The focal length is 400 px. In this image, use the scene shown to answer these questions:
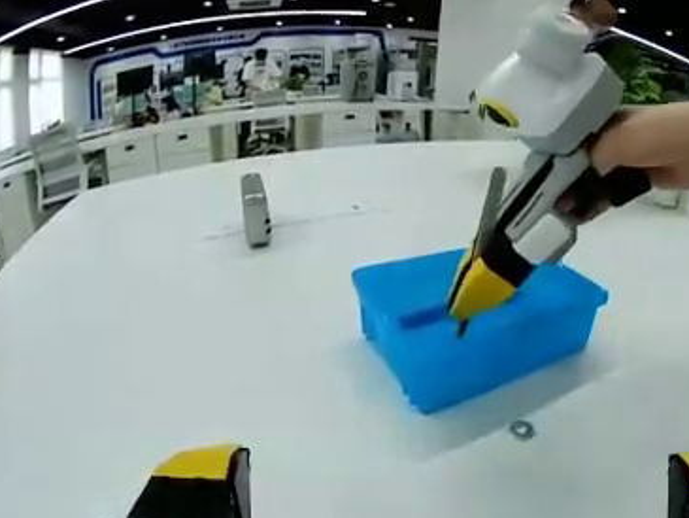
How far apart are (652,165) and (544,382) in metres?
0.17

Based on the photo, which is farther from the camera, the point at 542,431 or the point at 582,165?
the point at 542,431

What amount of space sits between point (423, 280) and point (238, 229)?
33.3cm

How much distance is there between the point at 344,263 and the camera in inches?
17.30

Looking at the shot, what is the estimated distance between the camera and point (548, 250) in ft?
0.66

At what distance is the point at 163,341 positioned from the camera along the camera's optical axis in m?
0.33

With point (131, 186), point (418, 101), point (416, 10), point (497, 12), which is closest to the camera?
point (131, 186)

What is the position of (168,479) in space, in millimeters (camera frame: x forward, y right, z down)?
(86, -51, 55)

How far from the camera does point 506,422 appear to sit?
0.22m

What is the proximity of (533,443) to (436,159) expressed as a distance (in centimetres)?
81.3

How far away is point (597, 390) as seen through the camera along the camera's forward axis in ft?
0.74

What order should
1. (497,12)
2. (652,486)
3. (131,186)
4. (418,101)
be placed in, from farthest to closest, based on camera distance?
(418,101) → (497,12) → (131,186) → (652,486)

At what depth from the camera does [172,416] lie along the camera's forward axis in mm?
247

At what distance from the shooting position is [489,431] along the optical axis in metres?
0.21

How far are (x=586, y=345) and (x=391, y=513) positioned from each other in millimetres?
210

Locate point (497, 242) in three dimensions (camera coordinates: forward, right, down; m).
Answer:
(0.225, 0.091, -0.010)

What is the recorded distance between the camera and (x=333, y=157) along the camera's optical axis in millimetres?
985

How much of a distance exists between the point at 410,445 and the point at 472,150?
97.9cm

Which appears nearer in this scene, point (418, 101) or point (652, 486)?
point (652, 486)

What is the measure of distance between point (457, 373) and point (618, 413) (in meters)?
0.12

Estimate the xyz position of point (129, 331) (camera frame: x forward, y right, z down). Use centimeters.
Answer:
(34.2, -21.5, 6.6)

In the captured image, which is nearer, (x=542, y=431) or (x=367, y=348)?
(x=542, y=431)

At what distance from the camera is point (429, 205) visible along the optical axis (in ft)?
2.00
